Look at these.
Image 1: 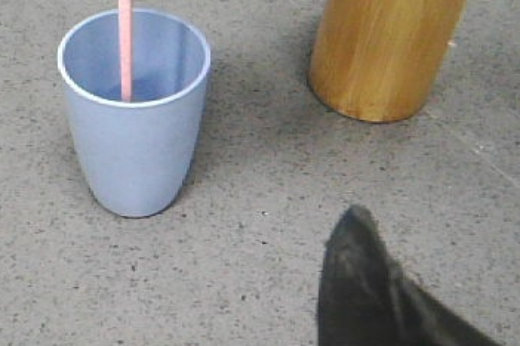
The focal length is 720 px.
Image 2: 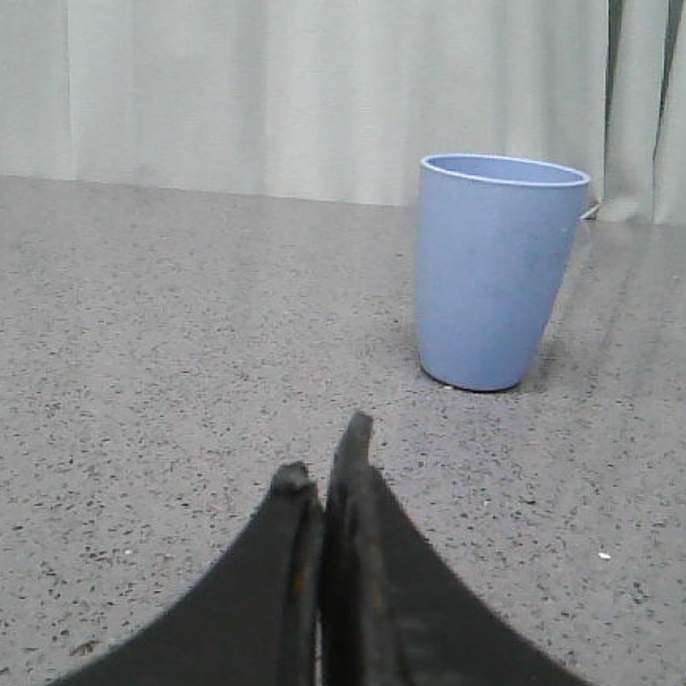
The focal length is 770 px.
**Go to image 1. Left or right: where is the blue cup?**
left

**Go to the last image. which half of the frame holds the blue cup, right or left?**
right

